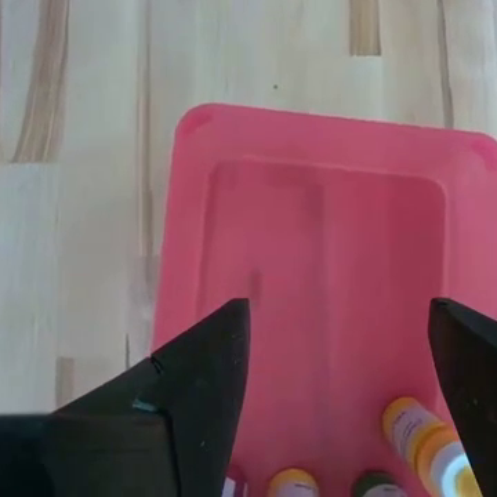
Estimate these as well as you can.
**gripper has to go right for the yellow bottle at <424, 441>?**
Yes

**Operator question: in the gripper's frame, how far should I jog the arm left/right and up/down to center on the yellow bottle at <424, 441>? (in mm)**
50 millimeters to the right, 118 millimeters down

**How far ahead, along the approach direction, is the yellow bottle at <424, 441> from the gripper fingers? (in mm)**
~86 millimeters

